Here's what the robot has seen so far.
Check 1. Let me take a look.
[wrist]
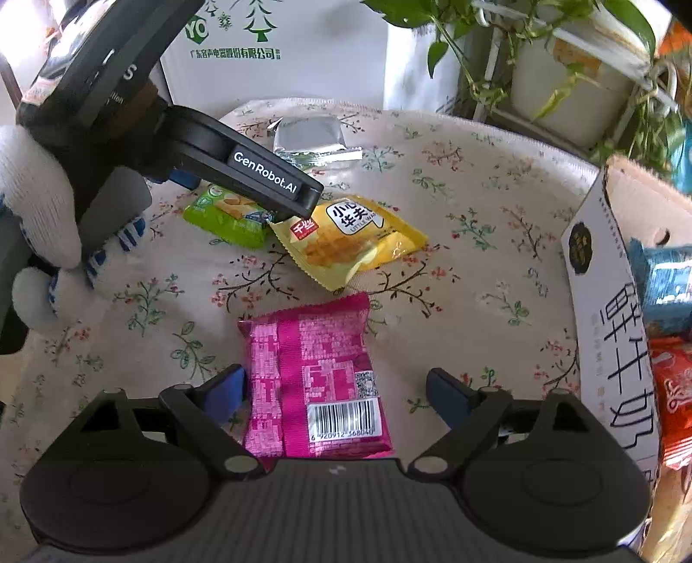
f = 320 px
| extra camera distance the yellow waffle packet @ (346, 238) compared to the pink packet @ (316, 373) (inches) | 1.8 |
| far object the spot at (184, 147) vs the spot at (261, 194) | spot at (261, 194) |
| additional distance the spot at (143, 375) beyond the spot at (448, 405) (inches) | 1.9 |
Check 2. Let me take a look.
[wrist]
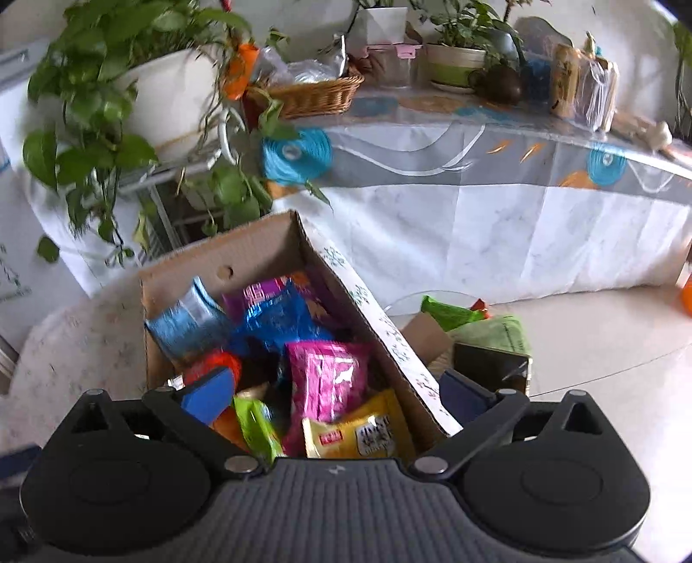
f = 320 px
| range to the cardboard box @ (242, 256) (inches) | 13.9 |
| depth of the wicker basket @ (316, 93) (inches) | 16.9 |
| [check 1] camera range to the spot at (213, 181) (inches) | 5.0 |
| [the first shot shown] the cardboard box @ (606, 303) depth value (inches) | 5.4 |
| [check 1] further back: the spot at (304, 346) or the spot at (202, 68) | spot at (202, 68) |
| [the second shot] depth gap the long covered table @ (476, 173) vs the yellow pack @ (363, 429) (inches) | 9.9 |
